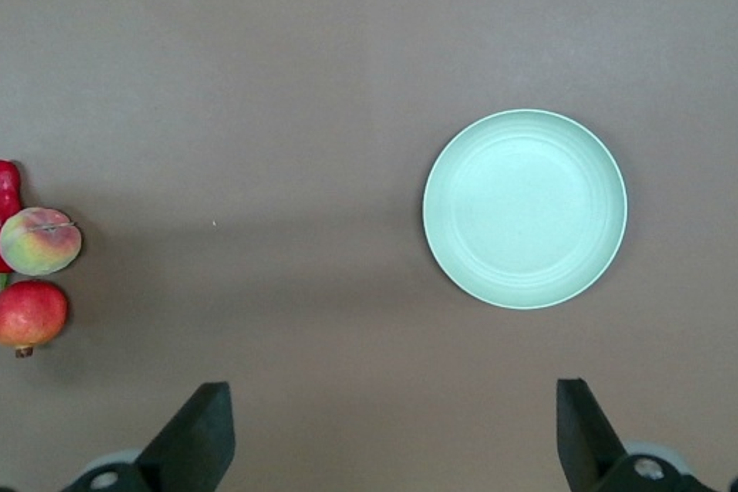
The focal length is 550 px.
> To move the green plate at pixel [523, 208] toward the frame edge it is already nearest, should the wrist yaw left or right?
Left.
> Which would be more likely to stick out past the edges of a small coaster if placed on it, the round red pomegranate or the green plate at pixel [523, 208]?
The green plate.
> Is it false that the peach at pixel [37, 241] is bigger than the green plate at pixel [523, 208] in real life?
Yes.
